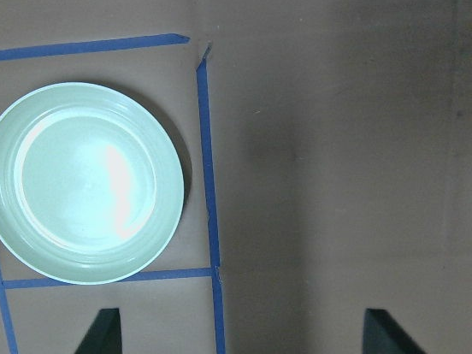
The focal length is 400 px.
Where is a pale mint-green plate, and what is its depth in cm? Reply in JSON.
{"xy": [81, 177], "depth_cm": 40.5}
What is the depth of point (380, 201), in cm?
40.9
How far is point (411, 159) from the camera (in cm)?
39.7
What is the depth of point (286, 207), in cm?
41.3
